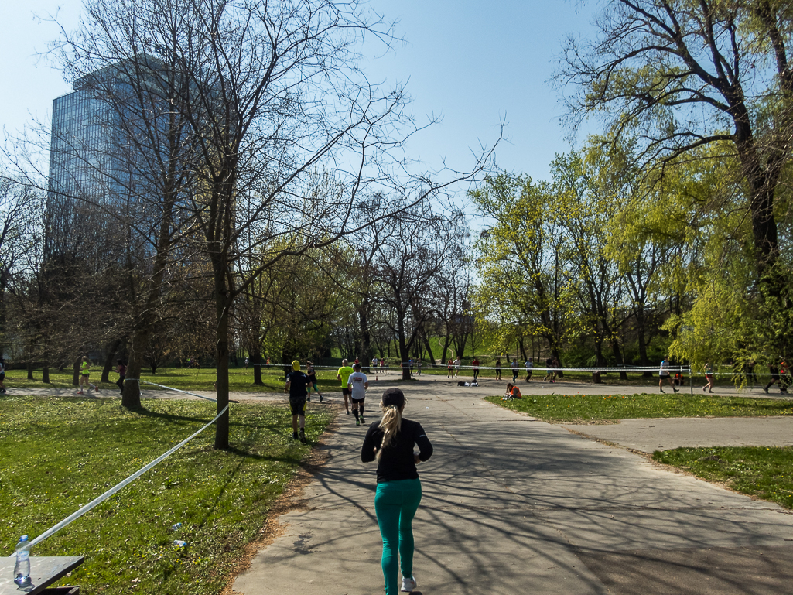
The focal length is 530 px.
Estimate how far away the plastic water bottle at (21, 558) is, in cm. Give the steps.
Edge pixels: (21, 535), (24, 588)
Physical size ≈ 30.4 cm
Apparent size = √((24 − 21)² + (588 − 535)²) = 53 px
Distance = focal length × physical size / apparent size = 530 × 30.4 / 53 = 304.0 cm
